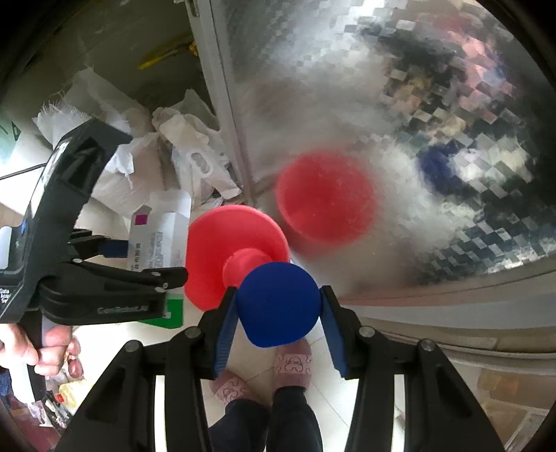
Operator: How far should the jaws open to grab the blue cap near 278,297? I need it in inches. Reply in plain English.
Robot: It measures about 1.7 inches.
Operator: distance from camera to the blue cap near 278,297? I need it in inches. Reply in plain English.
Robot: Looks like 4.1 inches.
